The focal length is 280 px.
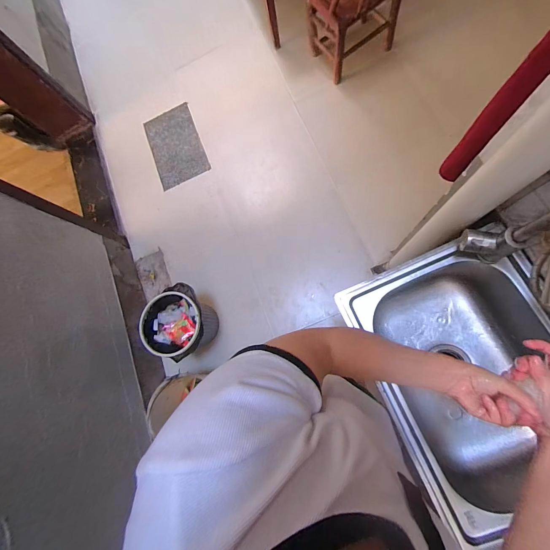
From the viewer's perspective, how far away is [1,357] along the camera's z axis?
2.544 feet

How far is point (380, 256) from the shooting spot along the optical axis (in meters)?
1.368

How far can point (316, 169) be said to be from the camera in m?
1.432

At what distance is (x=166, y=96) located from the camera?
1.542 meters

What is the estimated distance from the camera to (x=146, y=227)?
1485 millimetres

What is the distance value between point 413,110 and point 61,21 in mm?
2012

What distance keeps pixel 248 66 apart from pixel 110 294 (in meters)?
1.356

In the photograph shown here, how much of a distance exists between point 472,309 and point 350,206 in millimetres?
787

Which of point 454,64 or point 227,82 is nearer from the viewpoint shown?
point 454,64

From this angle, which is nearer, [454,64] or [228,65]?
[454,64]

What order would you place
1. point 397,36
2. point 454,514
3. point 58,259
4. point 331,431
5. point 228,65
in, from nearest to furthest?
1. point 331,431
2. point 454,514
3. point 58,259
4. point 397,36
5. point 228,65

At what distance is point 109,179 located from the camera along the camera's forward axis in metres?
1.537

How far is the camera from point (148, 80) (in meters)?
1.569

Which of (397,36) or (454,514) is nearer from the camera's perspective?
(454,514)

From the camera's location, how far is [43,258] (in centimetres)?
98.3

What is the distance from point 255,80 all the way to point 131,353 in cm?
147.7

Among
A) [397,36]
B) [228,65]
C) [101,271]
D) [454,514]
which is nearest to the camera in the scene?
[454,514]

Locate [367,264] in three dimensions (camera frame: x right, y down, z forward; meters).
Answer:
(0.449, -0.050, 1.380)

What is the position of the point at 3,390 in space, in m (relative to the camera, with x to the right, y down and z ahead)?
(-0.703, 0.300, 0.737)

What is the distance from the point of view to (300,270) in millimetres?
1372

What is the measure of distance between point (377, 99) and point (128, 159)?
1402 mm

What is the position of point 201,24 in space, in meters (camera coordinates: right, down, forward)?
(-0.415, -1.414, 1.606)

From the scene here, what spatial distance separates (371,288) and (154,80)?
1.686 metres
